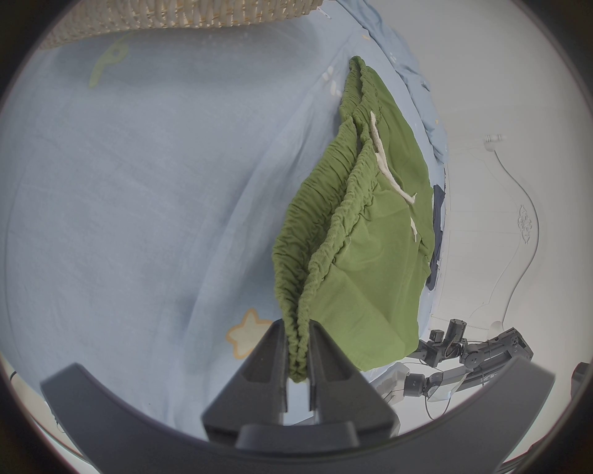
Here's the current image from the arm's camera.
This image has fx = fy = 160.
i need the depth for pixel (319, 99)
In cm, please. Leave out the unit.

11.9

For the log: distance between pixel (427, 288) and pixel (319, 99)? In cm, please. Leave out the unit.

73.0

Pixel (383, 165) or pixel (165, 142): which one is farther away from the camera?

pixel (383, 165)

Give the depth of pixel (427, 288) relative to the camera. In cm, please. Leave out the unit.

51.7

